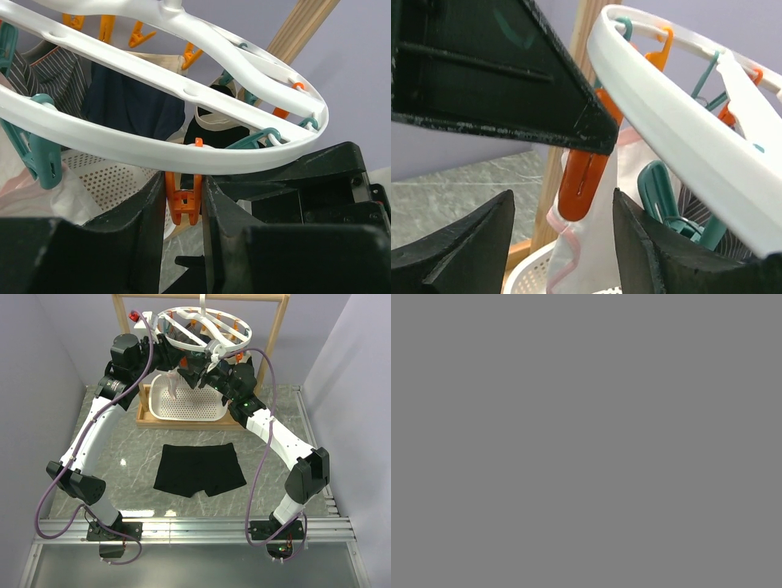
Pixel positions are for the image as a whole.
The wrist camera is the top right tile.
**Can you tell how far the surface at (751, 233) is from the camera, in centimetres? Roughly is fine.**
8

